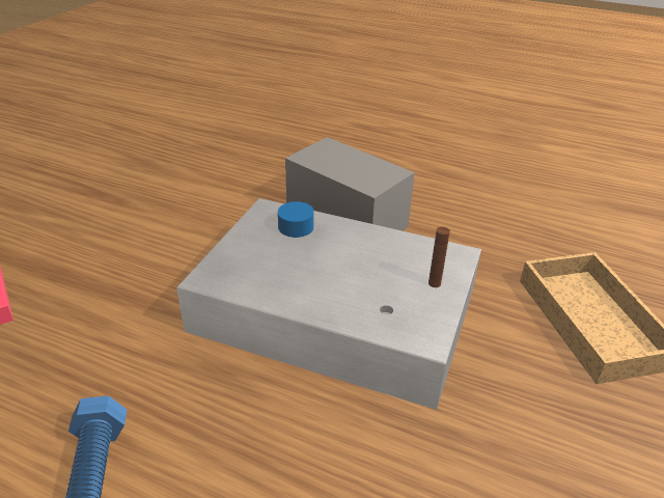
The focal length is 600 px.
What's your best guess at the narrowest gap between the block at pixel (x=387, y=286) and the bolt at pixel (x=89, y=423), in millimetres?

55 millimetres.

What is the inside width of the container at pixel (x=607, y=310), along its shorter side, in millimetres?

38 millimetres.

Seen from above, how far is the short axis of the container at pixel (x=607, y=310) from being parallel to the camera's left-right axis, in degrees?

14 degrees.

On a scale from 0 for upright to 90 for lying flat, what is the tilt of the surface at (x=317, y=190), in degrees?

0 degrees.

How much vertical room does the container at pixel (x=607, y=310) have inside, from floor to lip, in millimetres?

12 millimetres.

